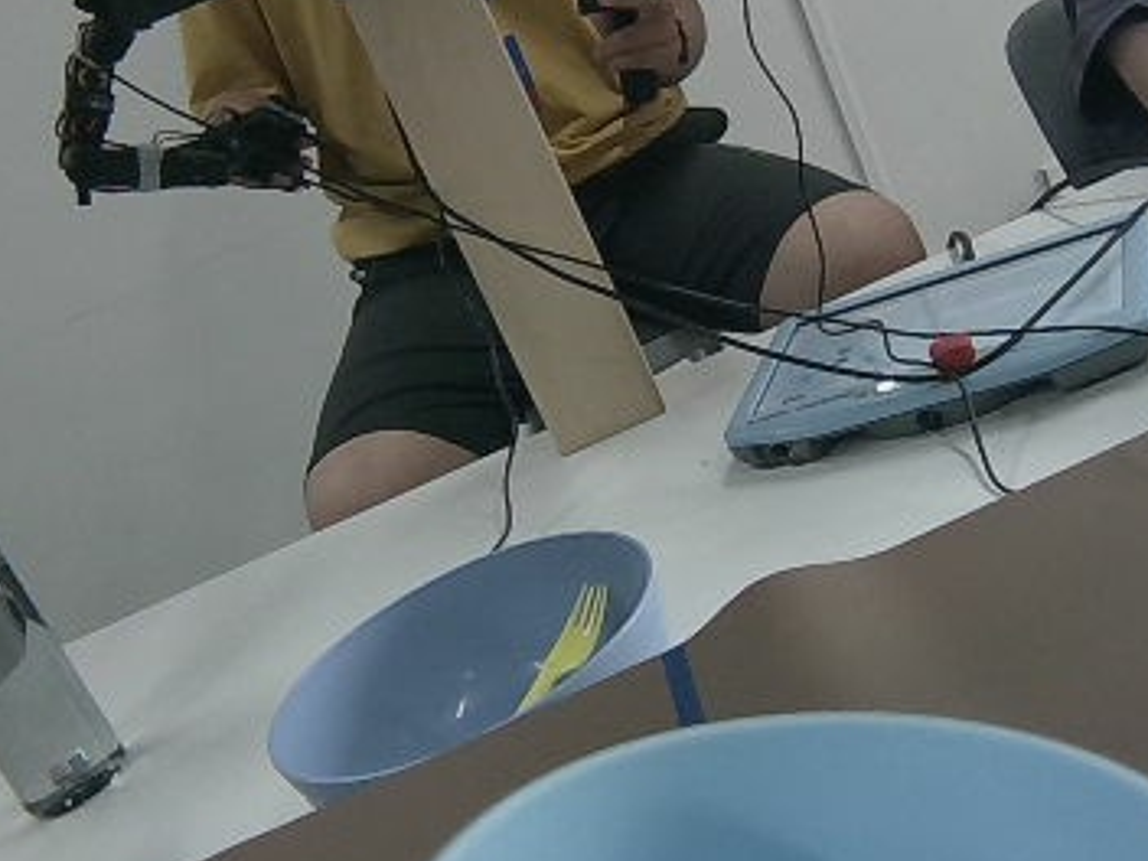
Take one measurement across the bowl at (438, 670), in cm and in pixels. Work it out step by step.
Physical size ≈ 19.3 cm
Edges: (267, 743), (650, 568)
Apparent size = sqrt((650 - 267)^2 + (743 - 568)^2) = 421 px
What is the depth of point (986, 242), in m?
1.261
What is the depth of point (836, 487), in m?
0.944
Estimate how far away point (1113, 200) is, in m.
1.176
